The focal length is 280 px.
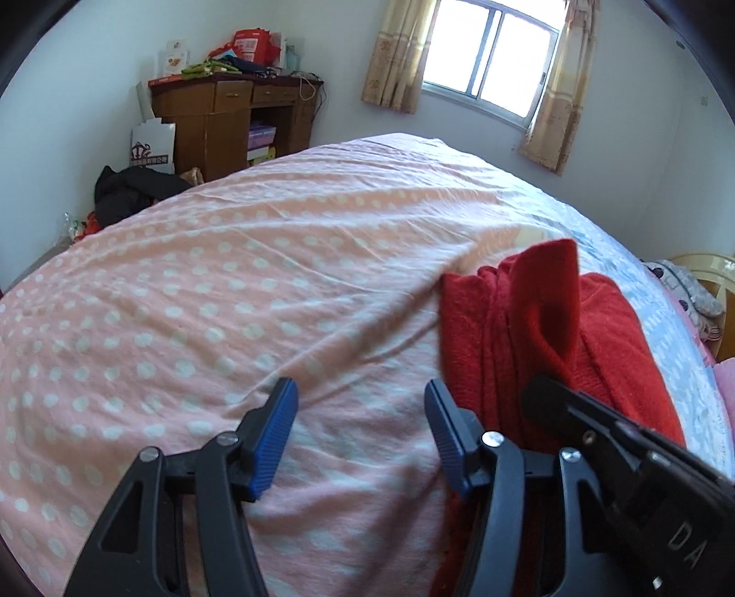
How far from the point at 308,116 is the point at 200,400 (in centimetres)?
225.2

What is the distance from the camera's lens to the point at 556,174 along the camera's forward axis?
1433 millimetres

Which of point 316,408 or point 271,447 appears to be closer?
point 271,447

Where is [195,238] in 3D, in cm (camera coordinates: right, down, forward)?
(-11.7, -5.4, 17.2)

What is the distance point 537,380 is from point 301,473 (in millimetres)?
98

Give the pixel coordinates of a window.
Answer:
[492, 55]

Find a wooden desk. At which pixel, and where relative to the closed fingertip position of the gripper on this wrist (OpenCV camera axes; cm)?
(220, 120), offset (-69.4, -100.9, 91.1)

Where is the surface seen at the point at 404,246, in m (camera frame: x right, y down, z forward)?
(0.037, -0.055, 0.223)

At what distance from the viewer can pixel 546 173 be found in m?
1.51

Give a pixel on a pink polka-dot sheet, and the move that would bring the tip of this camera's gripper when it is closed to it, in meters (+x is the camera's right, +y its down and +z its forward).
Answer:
(229, 298), offset (-0.071, -0.043, 0.013)

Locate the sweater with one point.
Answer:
[611, 348]

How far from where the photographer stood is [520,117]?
4.560ft

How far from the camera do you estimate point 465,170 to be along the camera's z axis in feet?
2.18

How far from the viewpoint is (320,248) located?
7.60 inches

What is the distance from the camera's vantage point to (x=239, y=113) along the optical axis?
1.12 meters

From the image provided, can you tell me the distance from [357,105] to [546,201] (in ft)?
5.42

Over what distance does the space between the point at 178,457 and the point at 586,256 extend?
2.125 feet

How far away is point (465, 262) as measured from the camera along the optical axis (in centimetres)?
23.4

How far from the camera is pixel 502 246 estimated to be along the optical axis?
302 millimetres

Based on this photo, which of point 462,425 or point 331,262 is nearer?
point 462,425

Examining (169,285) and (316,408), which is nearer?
(316,408)
